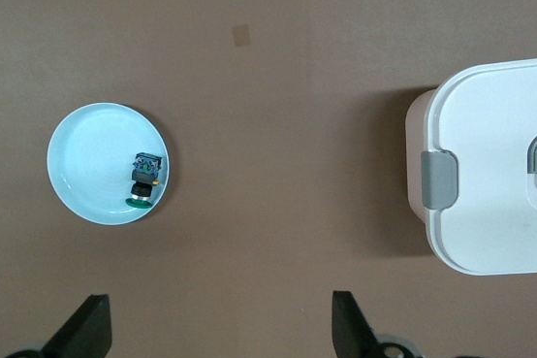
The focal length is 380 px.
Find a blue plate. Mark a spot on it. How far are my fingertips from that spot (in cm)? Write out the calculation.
Where the fingertips would meet: pixel (223, 299), depth ≈ 16.4 cm
Blue plate: pixel (94, 146), depth ≈ 57.0 cm
Ahead = object depth − fingertip depth = 57.0 − 16.4 = 40.6 cm
Right of the fingertips ≈ -22.2 cm
Down from the fingertips ≈ -8.0 cm
Straight-line distance = √(ahead² + right² + down²) = √(40.6² + (-22.2)² + (-8.0)²) = 47.0 cm
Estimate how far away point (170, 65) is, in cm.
55.1
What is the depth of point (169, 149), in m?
0.569
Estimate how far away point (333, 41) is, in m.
0.537
